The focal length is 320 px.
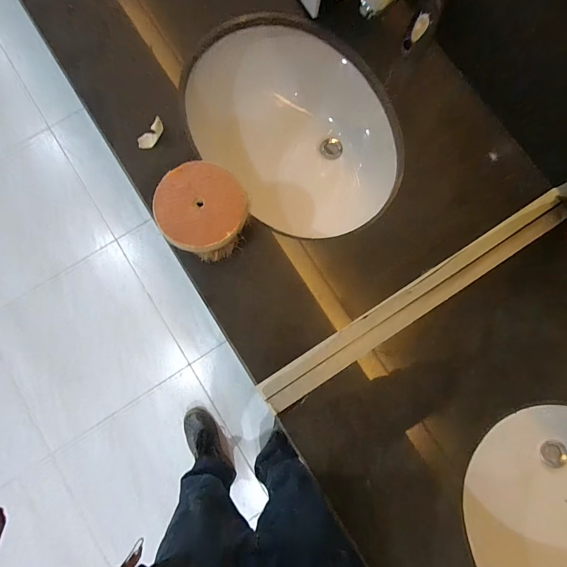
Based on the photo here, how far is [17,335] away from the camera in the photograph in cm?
133.6

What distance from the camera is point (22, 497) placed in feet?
3.56

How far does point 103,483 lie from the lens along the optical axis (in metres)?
1.19

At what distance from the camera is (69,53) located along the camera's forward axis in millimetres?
537

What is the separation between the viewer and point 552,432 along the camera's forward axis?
0.67 metres

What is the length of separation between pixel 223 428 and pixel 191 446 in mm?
146

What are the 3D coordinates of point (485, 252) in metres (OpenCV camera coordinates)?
(0.333, -0.051, 0.530)

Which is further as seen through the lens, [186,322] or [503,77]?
[186,322]

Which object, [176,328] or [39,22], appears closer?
[39,22]

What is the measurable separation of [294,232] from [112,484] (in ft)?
3.90

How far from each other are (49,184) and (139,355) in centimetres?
85.0

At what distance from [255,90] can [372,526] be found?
0.81 metres

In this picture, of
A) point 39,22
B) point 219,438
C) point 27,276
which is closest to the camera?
point 39,22

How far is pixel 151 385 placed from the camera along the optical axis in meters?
1.32

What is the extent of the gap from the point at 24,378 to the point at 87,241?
0.62m

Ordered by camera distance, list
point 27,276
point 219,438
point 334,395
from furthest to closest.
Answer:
point 27,276
point 219,438
point 334,395

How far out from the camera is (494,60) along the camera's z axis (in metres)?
0.54

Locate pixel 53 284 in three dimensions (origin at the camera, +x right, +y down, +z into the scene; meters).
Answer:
(-1.005, 0.004, 1.406)

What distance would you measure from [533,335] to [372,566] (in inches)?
16.63

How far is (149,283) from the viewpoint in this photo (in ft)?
4.50

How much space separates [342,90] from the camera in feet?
2.25

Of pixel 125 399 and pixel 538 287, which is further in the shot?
pixel 125 399

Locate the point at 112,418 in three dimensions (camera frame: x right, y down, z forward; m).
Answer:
(-0.692, 0.549, 1.306)
